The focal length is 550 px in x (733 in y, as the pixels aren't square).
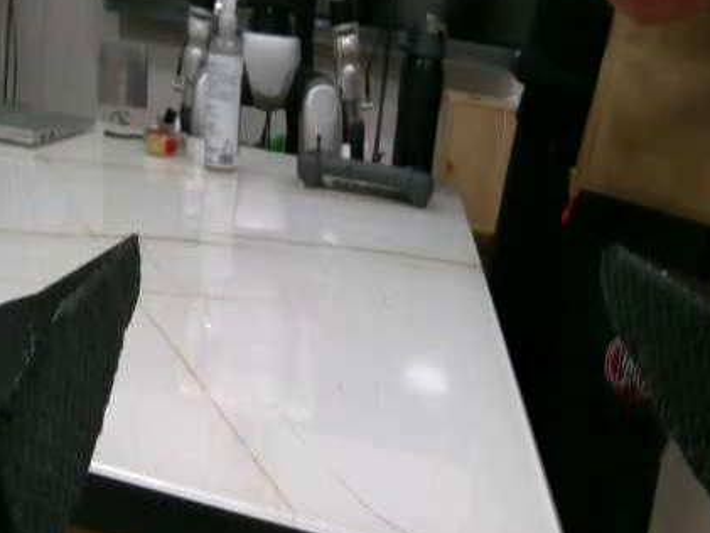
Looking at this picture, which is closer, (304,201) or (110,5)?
(304,201)

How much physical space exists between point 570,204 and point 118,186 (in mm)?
612

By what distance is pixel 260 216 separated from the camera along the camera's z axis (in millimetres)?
707

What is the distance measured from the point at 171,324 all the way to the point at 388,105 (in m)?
2.042

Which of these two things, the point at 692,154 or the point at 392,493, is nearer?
the point at 392,493

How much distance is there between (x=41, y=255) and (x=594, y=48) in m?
0.728

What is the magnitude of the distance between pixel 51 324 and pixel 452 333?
44.7 cm

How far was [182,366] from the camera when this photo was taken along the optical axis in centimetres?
39.3

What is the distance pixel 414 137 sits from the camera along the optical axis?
91.4cm

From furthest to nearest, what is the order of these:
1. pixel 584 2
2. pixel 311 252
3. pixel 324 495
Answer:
pixel 584 2 > pixel 311 252 > pixel 324 495

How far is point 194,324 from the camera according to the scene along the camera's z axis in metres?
0.450

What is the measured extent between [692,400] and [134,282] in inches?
4.39

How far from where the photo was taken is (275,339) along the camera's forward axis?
0.450 m

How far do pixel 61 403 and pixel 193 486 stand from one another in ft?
0.762

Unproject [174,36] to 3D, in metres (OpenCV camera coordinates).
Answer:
(-0.859, -0.823, 2.527)

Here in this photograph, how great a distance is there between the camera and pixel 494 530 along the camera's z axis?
0.311m

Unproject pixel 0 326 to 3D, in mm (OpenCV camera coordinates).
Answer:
(-57, 7, 84)

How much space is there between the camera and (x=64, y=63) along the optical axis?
265.6 centimetres

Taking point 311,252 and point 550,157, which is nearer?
point 311,252

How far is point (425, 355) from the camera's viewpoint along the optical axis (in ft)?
1.534

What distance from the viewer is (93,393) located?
96 mm

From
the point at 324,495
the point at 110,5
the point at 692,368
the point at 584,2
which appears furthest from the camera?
the point at 110,5

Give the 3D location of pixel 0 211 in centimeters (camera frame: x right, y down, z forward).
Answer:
(-40.1, -4.7, 58.8)
